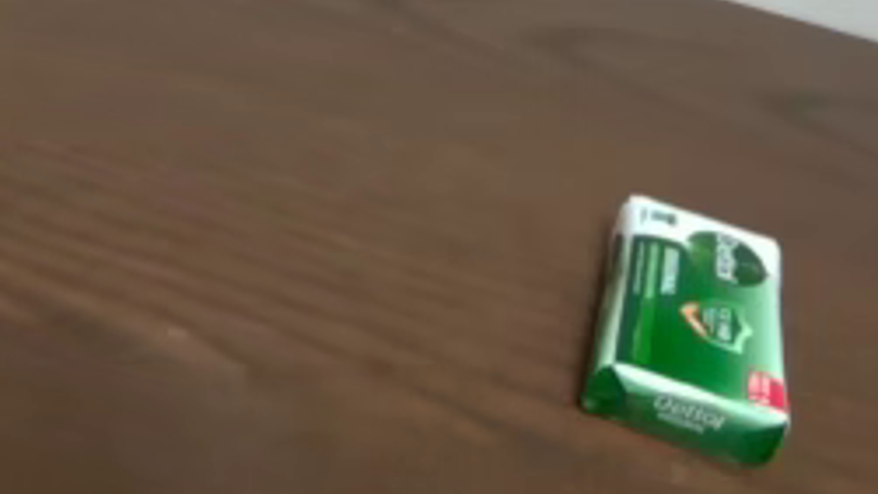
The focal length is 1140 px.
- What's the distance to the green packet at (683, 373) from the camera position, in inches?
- Depth: 13 inches.
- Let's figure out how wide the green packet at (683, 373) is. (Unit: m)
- Close to 0.06 metres.
